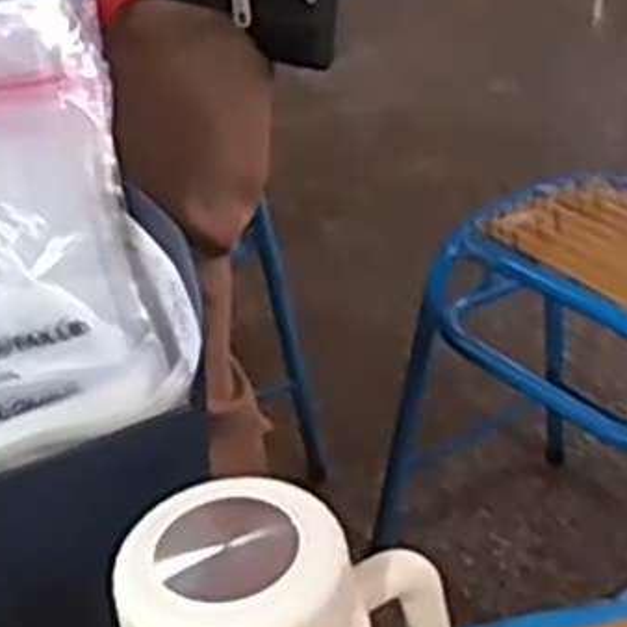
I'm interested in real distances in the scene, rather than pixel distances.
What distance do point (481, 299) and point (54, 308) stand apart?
81.9 cm

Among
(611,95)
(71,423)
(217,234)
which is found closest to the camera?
(71,423)

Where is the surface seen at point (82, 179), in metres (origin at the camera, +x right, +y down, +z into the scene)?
(-0.128, -0.075, 0.685)

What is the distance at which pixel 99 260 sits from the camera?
664 mm

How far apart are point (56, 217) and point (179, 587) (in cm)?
28.4

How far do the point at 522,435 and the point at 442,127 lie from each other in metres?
0.970

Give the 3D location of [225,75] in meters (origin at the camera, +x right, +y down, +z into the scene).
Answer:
(-0.063, -0.171, 0.877)

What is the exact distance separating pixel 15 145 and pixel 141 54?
169mm

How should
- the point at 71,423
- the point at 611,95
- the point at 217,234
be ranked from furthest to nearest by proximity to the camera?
1. the point at 611,95
2. the point at 217,234
3. the point at 71,423

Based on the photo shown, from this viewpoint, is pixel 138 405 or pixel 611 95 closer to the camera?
pixel 138 405

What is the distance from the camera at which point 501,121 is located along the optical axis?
240.5 centimetres

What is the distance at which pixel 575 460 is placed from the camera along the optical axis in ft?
5.530

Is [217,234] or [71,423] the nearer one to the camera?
[71,423]

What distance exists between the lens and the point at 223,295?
99.6cm

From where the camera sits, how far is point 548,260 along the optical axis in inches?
49.40

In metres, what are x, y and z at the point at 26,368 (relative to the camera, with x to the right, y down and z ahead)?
(-0.139, 0.026, 0.601)

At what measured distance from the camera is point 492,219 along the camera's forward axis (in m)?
1.318

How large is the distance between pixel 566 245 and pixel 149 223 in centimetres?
67.6

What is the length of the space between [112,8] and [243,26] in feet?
0.334

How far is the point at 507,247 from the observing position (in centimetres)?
127.7

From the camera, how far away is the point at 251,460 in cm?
107.2

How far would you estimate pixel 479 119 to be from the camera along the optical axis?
2.462 m
